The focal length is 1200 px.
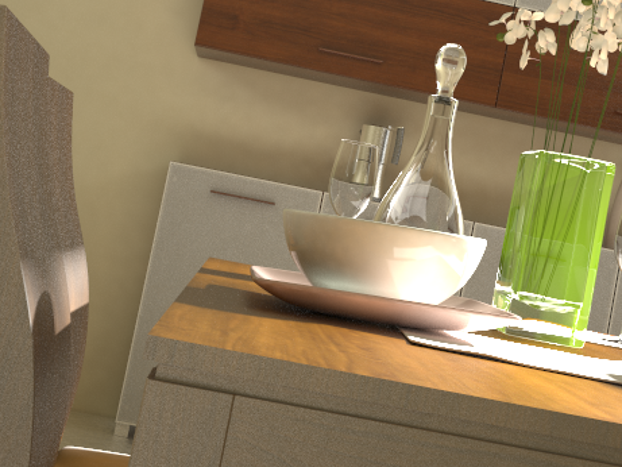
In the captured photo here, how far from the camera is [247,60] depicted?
14.9 ft

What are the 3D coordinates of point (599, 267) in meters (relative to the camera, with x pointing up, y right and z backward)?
(-0.13, 1.09, -4.52)

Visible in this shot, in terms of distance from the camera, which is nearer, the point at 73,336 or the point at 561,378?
the point at 561,378

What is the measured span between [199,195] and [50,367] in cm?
327

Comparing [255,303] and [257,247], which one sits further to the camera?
[257,247]

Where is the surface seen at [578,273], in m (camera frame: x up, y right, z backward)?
(-0.05, 0.36, -1.59)

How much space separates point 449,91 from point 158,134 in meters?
2.94

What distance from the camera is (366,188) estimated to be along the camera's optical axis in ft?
6.27

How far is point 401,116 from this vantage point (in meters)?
4.82

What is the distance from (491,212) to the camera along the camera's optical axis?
484 centimetres

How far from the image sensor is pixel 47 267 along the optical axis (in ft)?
4.05

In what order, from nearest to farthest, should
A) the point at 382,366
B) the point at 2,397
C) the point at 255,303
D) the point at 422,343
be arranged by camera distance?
the point at 382,366, the point at 2,397, the point at 422,343, the point at 255,303

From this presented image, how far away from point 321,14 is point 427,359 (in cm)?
356

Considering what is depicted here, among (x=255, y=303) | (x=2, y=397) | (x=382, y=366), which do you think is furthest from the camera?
(x=255, y=303)

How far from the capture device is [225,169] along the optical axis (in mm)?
4782

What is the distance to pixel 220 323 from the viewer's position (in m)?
0.98

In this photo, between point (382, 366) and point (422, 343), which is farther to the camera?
point (422, 343)

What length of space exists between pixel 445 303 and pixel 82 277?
65 centimetres

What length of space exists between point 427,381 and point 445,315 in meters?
0.38

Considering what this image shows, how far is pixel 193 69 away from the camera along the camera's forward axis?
4768 mm

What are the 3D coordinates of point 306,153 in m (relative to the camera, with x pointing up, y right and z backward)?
(0.32, -0.02, -4.80)

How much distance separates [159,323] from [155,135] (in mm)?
3937

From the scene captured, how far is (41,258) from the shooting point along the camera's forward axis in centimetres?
119
